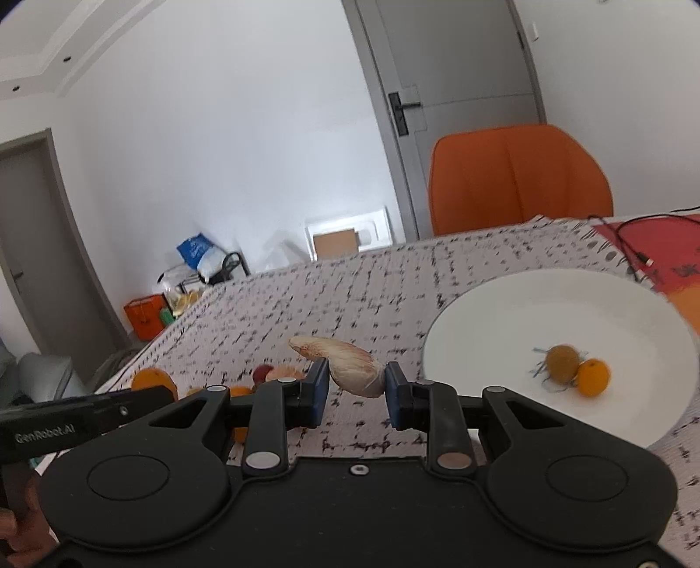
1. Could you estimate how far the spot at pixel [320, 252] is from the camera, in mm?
1840
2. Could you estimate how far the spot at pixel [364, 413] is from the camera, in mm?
234
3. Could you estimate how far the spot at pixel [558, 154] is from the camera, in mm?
652
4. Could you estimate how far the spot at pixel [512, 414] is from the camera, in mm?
71
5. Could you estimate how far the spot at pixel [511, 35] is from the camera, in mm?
1174
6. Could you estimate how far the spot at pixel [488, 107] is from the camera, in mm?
1391
